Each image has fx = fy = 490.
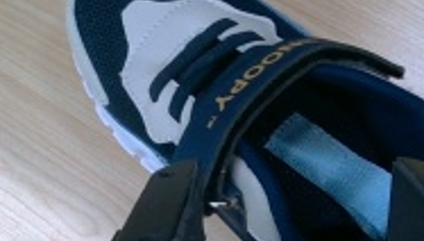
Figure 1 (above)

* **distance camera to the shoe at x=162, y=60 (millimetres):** 193
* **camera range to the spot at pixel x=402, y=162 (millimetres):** 93
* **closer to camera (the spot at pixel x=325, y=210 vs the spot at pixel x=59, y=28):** spot at pixel x=325, y=210
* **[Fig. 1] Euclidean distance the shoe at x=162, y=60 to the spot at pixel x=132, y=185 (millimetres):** 72
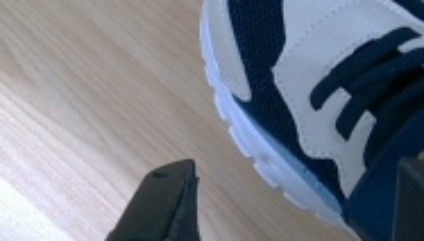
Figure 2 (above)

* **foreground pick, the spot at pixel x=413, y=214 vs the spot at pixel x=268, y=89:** spot at pixel x=413, y=214
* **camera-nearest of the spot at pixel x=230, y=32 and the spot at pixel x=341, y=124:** spot at pixel x=341, y=124
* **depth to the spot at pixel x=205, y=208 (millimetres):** 210
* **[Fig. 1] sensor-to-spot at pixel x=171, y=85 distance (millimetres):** 183
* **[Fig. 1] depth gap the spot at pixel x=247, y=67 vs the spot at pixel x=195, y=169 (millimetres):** 53
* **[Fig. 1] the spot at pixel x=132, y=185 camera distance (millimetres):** 238
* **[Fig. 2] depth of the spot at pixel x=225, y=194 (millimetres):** 210
